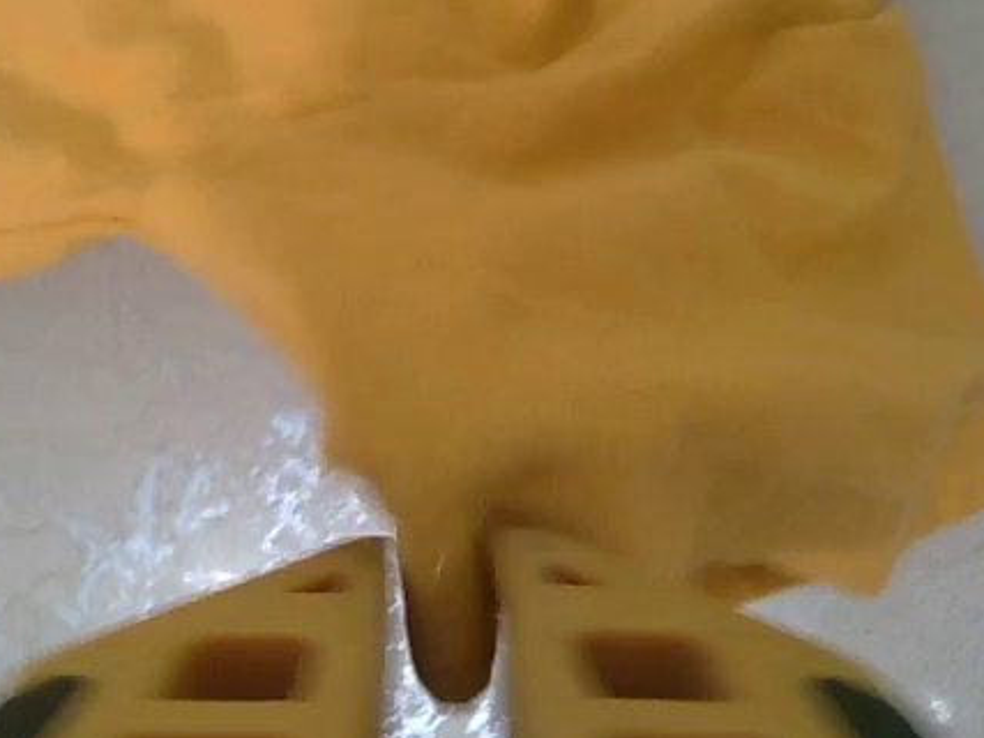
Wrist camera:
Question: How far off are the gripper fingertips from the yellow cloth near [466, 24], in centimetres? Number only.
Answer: 16.1

